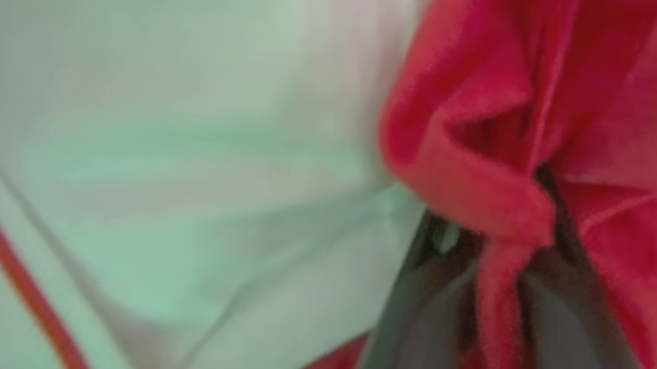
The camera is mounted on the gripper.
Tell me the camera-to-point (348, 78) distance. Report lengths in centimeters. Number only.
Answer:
10.1
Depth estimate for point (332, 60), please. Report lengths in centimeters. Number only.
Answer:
10.1
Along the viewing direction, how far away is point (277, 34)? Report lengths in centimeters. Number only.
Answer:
10.1
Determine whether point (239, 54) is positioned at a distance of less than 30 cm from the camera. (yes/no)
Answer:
yes
